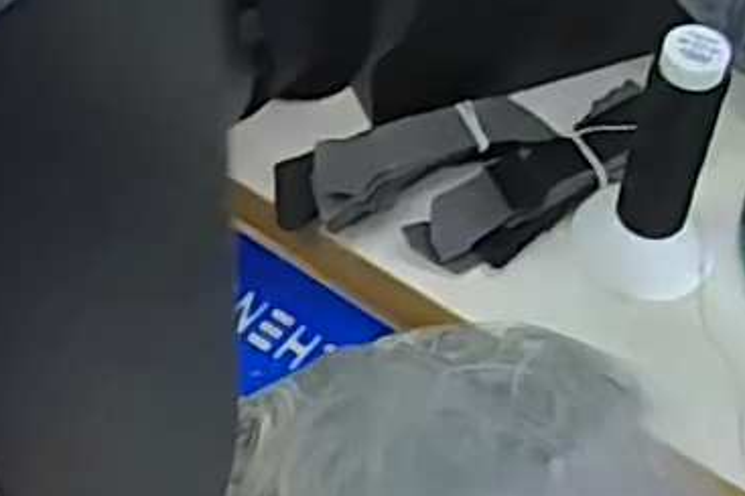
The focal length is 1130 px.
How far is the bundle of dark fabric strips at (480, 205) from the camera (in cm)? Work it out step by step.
Opposite edges: (273, 201), (627, 160)
True span ~ 19.0 cm
Span in pixels = sqrt((627 - 273)**2 + (201 - 160)**2) = 356 px
Depth = focal length * true span / span in pixels = 1130 * 19.0 / 356 = 60.3 cm
